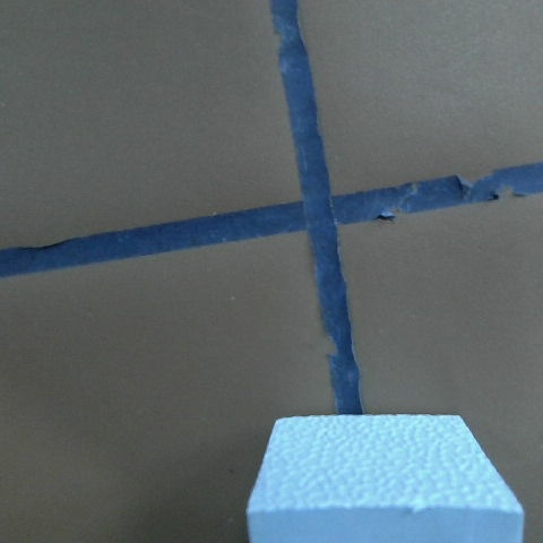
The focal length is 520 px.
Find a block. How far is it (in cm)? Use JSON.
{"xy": [342, 477], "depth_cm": 12.5}
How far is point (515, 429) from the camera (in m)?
0.17
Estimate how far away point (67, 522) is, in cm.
18.0
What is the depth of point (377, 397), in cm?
17.3
